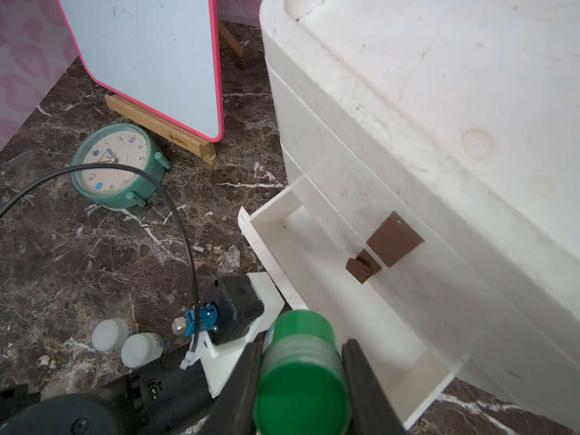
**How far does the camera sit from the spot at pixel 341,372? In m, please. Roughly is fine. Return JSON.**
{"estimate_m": 0.08}

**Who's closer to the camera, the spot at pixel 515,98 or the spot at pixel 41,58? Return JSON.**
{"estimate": "spot at pixel 515,98"}

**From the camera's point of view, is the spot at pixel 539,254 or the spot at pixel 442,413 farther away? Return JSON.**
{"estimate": "spot at pixel 442,413"}

